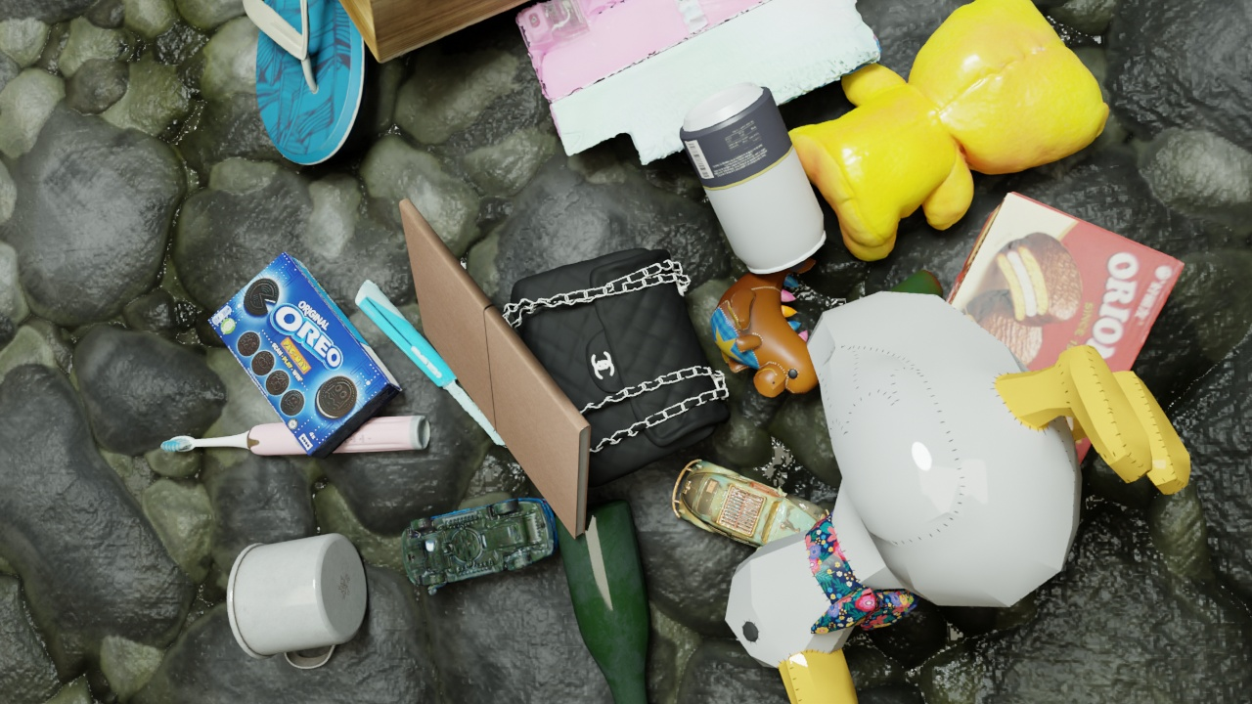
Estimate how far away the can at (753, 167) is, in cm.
59.7
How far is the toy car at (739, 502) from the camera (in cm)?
62.2
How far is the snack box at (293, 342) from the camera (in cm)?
68.9
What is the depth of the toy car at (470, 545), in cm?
66.0
